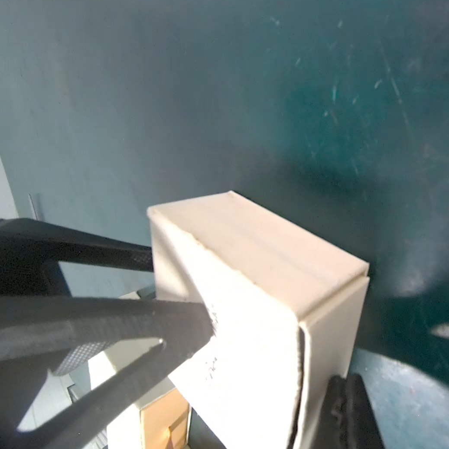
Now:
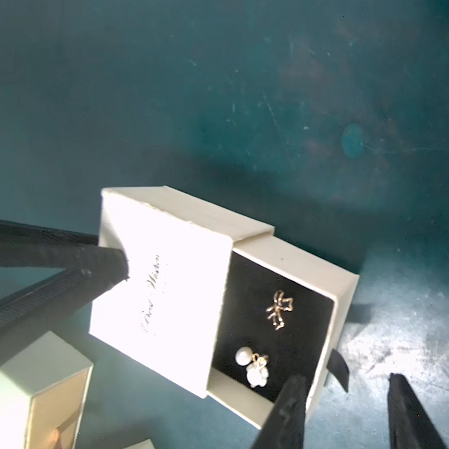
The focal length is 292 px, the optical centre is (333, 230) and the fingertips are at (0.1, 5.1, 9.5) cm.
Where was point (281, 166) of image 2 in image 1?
[411, 197]
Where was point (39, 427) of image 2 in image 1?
[151, 431]
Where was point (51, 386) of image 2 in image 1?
[155, 400]
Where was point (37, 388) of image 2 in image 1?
[144, 403]
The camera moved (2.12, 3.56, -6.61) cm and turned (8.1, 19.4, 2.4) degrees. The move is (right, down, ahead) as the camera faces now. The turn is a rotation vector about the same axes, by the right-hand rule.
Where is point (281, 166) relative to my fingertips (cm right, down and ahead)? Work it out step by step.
Same point in image 1: (411, 197)
Lens distortion: small
Corrected for the turn = (411, 197) rotated by (-8.1, -19.4, -2.4) degrees = (309, 238)
Disparity in y = 238 - 166 = 72 px
Pixels from centre = 238 - 230 = 8 px
Depth = (focal length × move down - pixels from centre × move ahead) / disparity = (292 × 3.56 - 8 × (-6.61)) / 72 = (1039.52 - (-52.88)) / 72 = 1092.4 / 72 = 15.2 cm
Right of the camera ≈ -2.7 cm
Down from the camera ≈ -3.1 cm
From the fingertips = (right, down, depth) - fingertips = (-2.7, -3.1, 15.2) - (0.1, 5.1, 9.5) = (-2.8, -8.2, 5.7) cm
Between the fingers? no
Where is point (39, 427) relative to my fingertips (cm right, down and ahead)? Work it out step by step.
Same point in image 1: (151, 431)
Lens distortion: small
Corrected for the turn = (151, 431) rotated by (-8.1, -19.4, -2.4) degrees = (-67, 615)
Disparity in y = 615 - 427 = 188 px
Pixels from centre = 615 - 230 = 385 px
Depth = (focal length × move down - pixels from centre × move ahead) / disparity = (292 × 3.56 - 385 × (-6.61)) / 188 = (1039.52 - (-2544.85)) / 188 = 3584.37 / 188 = 19.1 cm
Right of the camera ≈ -19.3 cm
Down from the camera ≈ 12.1 cm
From the fingertips = (right, down, depth) - fingertips = (-19.3, 12.1, 19.1) - (0.1, 5.1, 9.5) = (-19.4, 7.0, 9.6) cm
Between the fingers? no
